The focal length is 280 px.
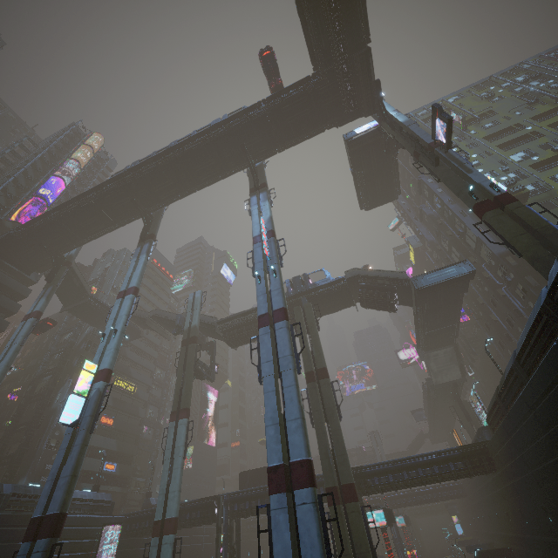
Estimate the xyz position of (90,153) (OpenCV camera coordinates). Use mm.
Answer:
(-44146, -29464, 65250)

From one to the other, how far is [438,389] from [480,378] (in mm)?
13173

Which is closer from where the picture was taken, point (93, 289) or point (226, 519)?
point (226, 519)

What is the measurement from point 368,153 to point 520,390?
2877 cm

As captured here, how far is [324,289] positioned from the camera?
34.4 metres

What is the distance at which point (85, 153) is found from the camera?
6412 cm

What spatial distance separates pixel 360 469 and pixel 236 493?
45.1 ft

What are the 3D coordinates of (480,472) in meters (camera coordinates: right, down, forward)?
(17.37, 16.70, 24.02)

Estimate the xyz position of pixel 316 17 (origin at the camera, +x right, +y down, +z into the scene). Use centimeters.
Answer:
(341, -2358, 2511)

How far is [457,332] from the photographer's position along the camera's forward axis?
4031 cm

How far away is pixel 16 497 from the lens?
24.7m

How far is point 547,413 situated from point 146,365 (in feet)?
195

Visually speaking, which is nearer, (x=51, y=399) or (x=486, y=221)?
(x=486, y=221)

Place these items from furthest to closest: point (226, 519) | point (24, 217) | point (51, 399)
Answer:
point (24, 217)
point (51, 399)
point (226, 519)

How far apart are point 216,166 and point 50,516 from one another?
33036 mm

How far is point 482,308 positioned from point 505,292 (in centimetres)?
1008

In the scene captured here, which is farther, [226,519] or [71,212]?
[71,212]

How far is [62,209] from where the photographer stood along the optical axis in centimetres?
3606

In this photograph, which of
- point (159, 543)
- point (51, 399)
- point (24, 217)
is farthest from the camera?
point (24, 217)

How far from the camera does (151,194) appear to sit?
35.4 metres

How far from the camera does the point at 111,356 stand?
23.3m

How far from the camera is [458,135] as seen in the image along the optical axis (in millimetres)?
41656

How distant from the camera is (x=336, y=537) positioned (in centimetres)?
1877
